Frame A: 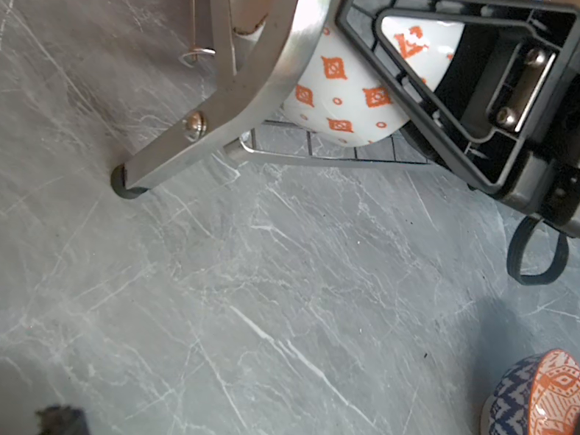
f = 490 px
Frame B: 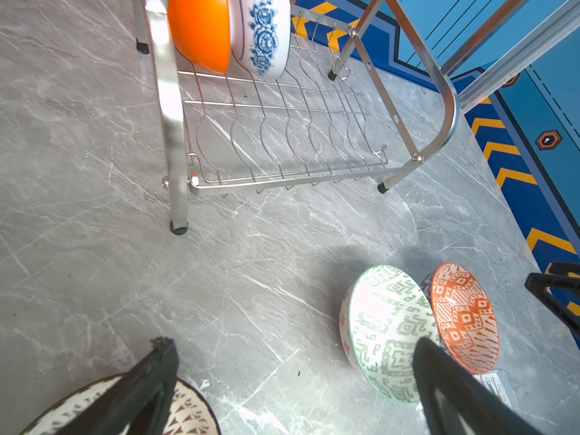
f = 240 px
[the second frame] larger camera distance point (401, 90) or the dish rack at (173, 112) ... point (401, 90)
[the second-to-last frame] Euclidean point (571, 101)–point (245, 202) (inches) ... 6.8
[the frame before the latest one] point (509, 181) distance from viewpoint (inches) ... 6.6
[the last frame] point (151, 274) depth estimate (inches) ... 8.9
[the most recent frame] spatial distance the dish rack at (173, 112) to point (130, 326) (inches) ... 6.6
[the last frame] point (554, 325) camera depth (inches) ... 18.4
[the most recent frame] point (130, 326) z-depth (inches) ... 8.1
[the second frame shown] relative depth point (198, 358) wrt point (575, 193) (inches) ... -12.1
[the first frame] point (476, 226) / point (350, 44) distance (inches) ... 12.4
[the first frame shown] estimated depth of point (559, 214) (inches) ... 6.3
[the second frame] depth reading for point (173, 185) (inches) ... 6.8
